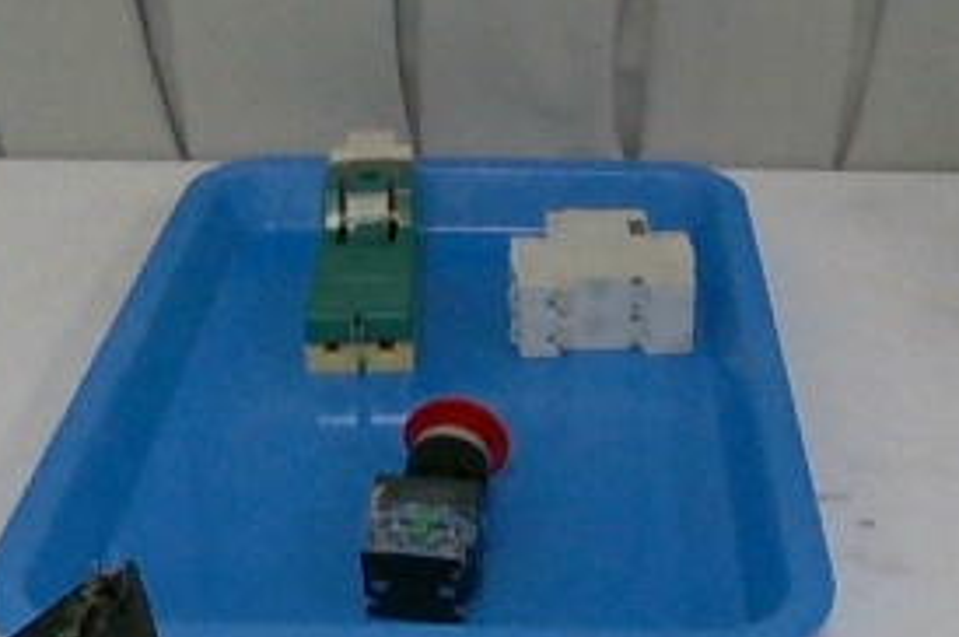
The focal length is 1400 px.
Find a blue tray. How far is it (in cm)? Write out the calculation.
Location: (673, 554)
Endpoints: (71, 410), (795, 424)
Apparent span = sqrt((795 - 71)^2 + (424 - 410)^2) = 724 px
True span ≈ 26.3 cm
Distance = focal length * true span / apparent span = 1400 * 26.3 / 724 = 50.9 cm
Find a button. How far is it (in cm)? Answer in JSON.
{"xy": [432, 516], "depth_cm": 46.2}
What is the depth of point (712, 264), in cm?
63.8
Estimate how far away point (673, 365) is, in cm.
59.8
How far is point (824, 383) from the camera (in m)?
0.588
